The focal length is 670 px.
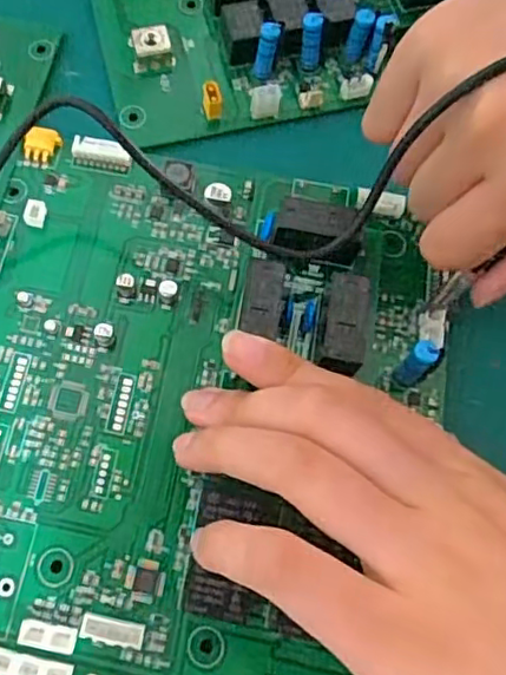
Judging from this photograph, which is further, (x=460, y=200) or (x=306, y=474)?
(x=460, y=200)

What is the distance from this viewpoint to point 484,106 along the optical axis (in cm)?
18.6

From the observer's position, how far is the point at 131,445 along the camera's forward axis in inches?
8.79

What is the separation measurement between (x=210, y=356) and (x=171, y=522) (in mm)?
55

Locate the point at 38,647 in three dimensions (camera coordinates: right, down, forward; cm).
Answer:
(-6.2, 8.8, 19.9)

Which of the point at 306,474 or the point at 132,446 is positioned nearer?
the point at 306,474

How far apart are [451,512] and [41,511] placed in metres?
0.122

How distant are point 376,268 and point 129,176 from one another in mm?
100

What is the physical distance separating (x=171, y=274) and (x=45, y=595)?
11.1cm

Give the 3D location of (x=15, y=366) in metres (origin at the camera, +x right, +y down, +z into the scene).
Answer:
(-0.082, 0.010, 0.227)

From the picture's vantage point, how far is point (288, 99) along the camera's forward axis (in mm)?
274

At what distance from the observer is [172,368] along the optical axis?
23.2 centimetres

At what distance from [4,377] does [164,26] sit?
155 millimetres

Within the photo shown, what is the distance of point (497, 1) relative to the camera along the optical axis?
0.638ft

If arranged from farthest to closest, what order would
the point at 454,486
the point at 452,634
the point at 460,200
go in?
the point at 460,200 → the point at 454,486 → the point at 452,634

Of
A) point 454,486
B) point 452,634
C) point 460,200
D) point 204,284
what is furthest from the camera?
point 204,284

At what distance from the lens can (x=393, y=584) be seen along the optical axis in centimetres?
16.5

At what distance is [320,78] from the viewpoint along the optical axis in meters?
0.273

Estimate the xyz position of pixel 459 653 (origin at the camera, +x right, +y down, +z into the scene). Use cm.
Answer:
(4.3, 6.6, 15.6)

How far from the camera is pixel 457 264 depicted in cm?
21.7

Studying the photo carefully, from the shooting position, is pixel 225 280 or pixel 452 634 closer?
pixel 452 634

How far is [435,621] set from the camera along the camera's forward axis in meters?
0.159
